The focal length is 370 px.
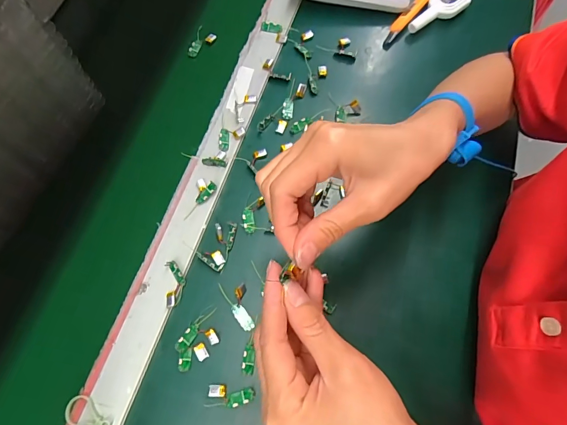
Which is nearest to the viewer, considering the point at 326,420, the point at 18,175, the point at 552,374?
the point at 326,420

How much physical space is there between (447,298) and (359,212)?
20.9 centimetres

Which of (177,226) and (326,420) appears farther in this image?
(177,226)

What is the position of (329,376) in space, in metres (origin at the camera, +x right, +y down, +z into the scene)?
(0.025, 0.090, 0.208)

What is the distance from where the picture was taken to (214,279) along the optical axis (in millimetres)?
377

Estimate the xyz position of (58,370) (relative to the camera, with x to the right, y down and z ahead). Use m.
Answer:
(-0.280, 0.197, 0.459)

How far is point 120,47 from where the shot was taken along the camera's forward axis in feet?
4.838

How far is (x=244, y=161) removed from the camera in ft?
1.380

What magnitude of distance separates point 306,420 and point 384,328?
184 millimetres

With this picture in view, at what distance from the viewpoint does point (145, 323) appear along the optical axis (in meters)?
0.368

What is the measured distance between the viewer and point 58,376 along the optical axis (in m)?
0.455

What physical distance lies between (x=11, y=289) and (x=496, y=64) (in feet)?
1.997

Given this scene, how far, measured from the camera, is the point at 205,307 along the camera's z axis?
0.368 m

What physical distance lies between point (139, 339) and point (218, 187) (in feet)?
0.568

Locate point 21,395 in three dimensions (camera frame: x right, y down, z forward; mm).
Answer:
(-301, 211, 423)

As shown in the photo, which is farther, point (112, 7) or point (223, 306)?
point (112, 7)

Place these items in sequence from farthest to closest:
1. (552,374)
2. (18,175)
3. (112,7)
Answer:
(112,7) → (18,175) → (552,374)

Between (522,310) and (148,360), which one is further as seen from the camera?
(148,360)

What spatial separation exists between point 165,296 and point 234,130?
0.202m

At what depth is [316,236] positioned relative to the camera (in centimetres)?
22.4

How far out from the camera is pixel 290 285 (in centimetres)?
22.6

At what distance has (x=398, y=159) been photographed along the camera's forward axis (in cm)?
22.2

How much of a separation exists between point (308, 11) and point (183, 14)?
45.25 inches
